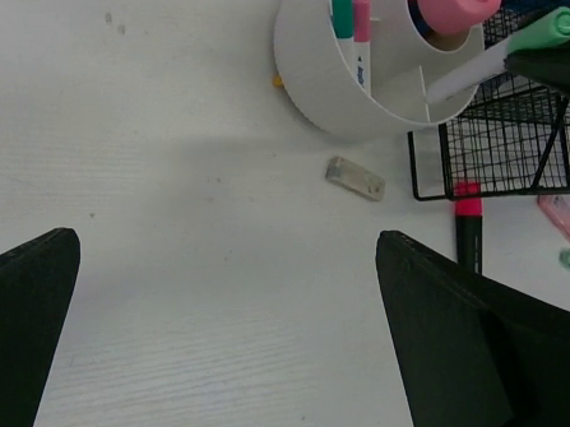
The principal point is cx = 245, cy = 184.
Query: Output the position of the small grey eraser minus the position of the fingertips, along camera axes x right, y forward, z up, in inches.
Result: (3.5, 10.4, 1.0)
